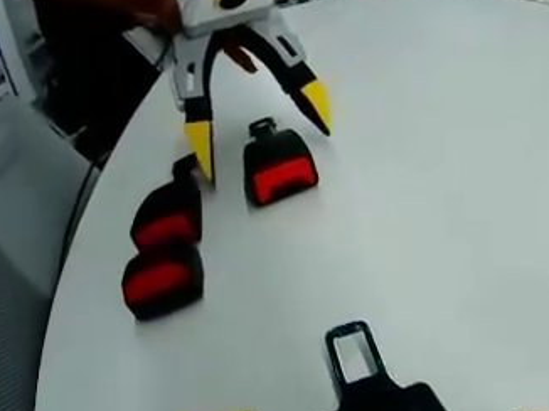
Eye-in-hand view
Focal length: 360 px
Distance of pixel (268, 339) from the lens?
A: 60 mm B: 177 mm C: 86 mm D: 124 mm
B

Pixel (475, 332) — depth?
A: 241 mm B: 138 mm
B

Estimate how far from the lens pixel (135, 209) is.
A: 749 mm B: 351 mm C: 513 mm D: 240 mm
B

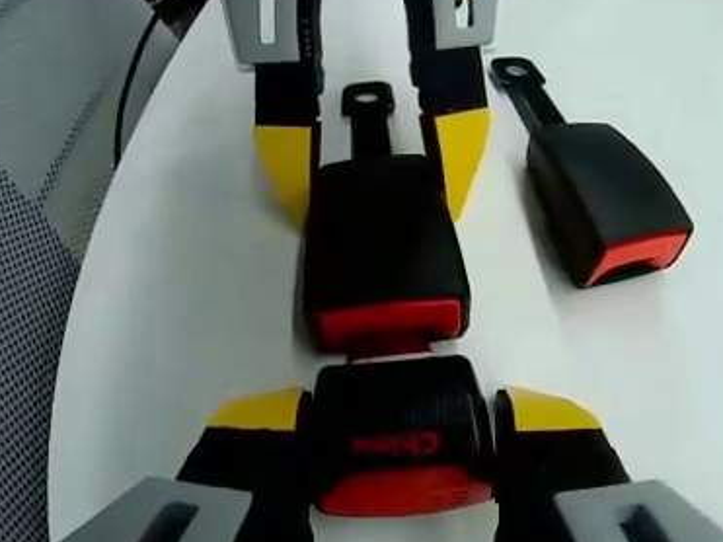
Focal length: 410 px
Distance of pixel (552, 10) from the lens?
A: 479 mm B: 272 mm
B

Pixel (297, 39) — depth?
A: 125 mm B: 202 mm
A

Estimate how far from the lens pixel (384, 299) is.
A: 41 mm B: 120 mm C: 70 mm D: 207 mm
B

